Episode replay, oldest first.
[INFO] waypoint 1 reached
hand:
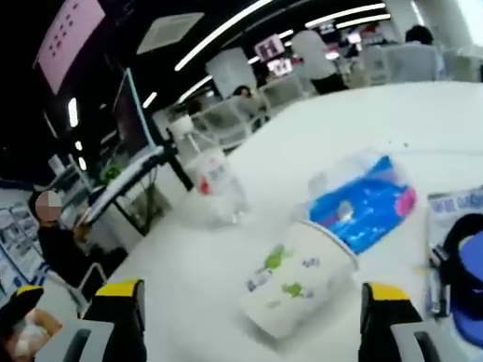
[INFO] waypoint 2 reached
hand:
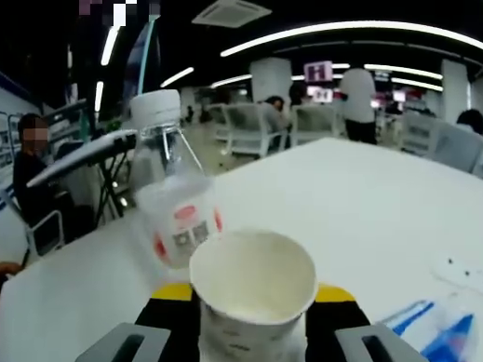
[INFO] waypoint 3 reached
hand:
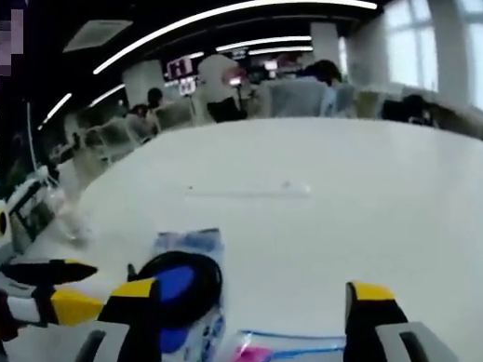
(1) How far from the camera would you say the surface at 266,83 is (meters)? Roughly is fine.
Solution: 1.21 m
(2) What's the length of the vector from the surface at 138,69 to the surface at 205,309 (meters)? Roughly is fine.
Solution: 5.90 m
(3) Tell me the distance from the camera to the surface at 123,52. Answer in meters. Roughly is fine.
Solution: 3.45 m
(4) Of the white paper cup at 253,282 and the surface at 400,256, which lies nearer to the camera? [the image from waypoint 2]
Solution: the white paper cup at 253,282
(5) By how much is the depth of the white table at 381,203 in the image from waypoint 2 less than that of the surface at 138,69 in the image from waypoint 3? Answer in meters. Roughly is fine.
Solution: 3.96 m
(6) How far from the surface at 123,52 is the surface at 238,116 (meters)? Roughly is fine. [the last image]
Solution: 3.74 m
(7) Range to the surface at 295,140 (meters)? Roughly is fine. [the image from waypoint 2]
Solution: 1.91 m
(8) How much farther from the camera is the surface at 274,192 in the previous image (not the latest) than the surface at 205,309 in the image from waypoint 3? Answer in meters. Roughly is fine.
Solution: 0.19 m
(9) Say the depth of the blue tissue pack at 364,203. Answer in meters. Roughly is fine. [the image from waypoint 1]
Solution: 0.19 m
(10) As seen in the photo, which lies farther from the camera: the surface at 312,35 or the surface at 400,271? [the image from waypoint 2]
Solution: the surface at 312,35
